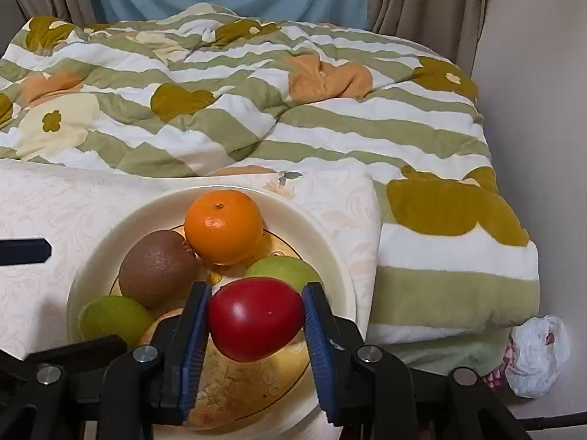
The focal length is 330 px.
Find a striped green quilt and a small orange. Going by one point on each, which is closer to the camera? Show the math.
Striped green quilt: pixel (199, 92), depth ≈ 72.4 cm
Small orange: pixel (222, 225), depth ≈ 22.0 cm
Comparison: 22.0 < 72.4
Closer to the camera: small orange
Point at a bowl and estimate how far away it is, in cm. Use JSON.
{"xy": [287, 220], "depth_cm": 24.6}
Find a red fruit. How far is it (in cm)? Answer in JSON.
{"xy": [254, 316], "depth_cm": 10.2}
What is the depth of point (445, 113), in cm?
62.7
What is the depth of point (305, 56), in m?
0.772
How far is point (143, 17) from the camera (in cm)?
134.8
